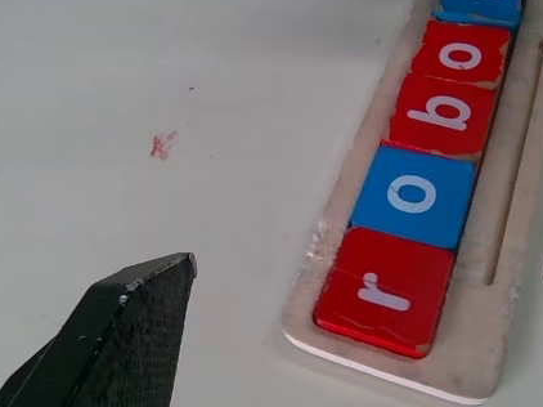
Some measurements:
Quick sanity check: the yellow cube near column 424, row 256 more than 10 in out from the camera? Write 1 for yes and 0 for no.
Not in the image

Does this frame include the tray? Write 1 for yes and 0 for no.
1

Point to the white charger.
Not in the image

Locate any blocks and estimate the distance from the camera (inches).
column 432, row 142, 6.1 in

